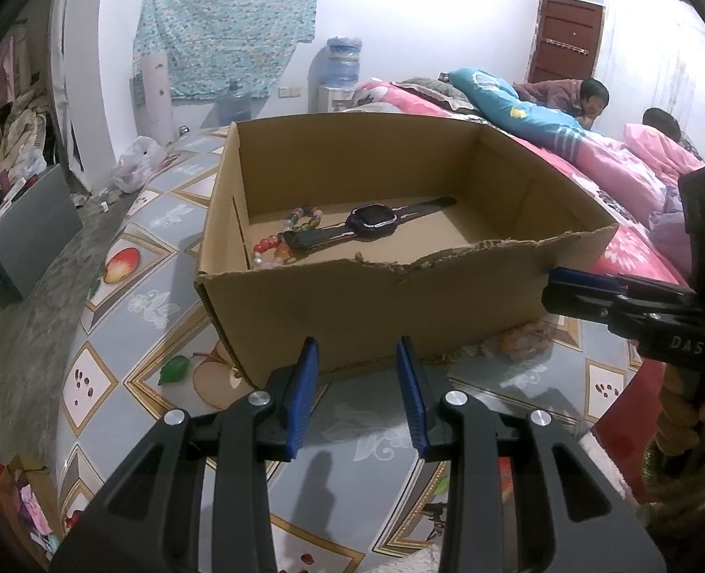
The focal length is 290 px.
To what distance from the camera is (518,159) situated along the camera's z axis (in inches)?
9.77

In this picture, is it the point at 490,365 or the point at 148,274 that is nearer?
the point at 490,365

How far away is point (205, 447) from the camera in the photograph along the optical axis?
6.5cm

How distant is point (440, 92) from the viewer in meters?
0.701

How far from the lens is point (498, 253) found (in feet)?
0.404

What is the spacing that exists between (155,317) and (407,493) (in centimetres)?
23.1

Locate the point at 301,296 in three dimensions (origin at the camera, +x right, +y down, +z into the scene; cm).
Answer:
(-2.0, 0.4, 11.0)

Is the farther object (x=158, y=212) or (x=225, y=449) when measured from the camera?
(x=158, y=212)

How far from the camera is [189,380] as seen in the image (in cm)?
17.2

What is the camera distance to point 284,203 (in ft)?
1.003

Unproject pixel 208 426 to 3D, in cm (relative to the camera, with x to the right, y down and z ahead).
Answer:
(-4.3, 4.2, 7.0)

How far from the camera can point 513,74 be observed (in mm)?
1965

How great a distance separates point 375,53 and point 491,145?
2.085m

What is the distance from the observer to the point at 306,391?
93 millimetres

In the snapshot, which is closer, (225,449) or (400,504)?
(225,449)

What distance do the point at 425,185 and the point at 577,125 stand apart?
1173 millimetres

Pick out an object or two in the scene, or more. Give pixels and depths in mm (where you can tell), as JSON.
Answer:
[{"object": "patterned tabletop", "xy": [137, 305], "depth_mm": 206}, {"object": "cardboard box", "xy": [375, 305], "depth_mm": 127}, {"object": "dark watch", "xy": [373, 220], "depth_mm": 286}, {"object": "bead bracelets", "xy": [278, 241]}]

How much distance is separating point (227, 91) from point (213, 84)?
13.2 centimetres
